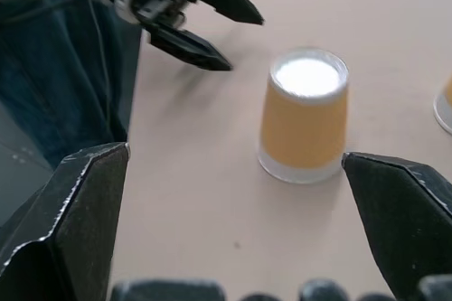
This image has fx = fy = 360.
how wide the cup at (303,131) is? Tell me briefly. Answer: Looks like 59 millimetres.
